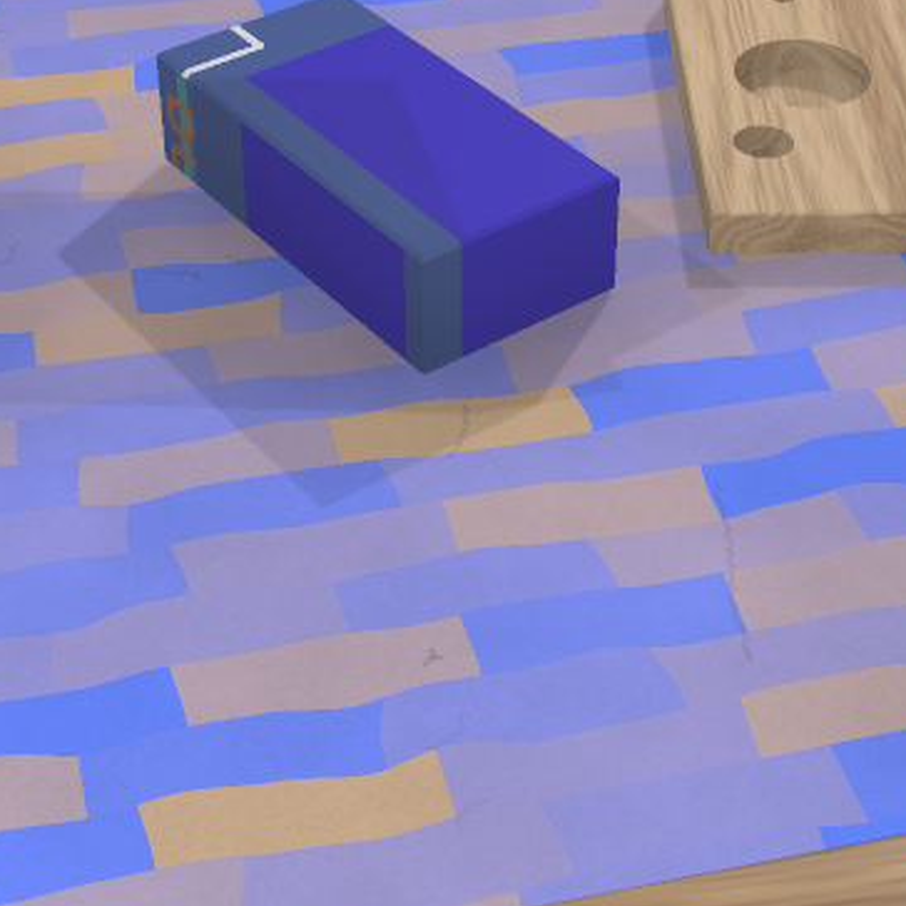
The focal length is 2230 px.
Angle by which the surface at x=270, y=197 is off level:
90 deg
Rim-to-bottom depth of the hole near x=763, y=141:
0.5 centimeters
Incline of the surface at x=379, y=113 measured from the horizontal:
0 deg
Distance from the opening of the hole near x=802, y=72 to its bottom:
0.6 centimeters
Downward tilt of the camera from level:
40 deg
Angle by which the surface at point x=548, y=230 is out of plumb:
0 deg
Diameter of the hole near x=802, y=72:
2.5 centimeters
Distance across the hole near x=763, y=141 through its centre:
1.1 centimeters
